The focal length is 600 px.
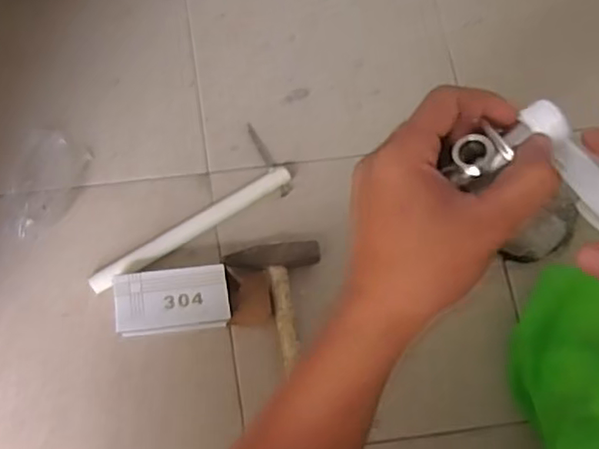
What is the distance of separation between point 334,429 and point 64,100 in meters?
0.486

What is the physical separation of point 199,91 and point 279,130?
10.1cm

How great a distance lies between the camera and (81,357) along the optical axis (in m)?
0.578

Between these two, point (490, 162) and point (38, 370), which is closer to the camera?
point (490, 162)

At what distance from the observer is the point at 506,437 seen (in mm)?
644

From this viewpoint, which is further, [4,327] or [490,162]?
[4,327]

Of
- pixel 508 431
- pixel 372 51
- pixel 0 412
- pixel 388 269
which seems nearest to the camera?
pixel 388 269

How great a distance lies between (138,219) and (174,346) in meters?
0.140

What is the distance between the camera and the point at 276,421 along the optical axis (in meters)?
0.309

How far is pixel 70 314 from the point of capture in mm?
580

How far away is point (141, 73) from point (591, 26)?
21.26 inches

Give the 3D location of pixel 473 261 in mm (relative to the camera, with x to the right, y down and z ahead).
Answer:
(83, 18, 315)

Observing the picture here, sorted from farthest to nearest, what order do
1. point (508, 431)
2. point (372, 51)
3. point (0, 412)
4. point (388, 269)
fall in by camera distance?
point (372, 51)
point (508, 431)
point (0, 412)
point (388, 269)

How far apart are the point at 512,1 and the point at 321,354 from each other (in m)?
0.615

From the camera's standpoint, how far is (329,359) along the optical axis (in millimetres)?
316

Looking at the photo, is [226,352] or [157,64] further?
[157,64]

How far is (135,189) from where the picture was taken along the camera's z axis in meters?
0.631

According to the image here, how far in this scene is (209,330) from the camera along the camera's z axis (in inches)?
23.88

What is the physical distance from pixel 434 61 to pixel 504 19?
0.102 m

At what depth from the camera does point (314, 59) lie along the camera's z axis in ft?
2.341

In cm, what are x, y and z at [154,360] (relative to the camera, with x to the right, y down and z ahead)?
(-14.7, 13.7, 59.1)

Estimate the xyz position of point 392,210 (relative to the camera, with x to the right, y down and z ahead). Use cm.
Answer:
(4.5, -0.7, 31.9)

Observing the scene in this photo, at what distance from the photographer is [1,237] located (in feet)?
1.858
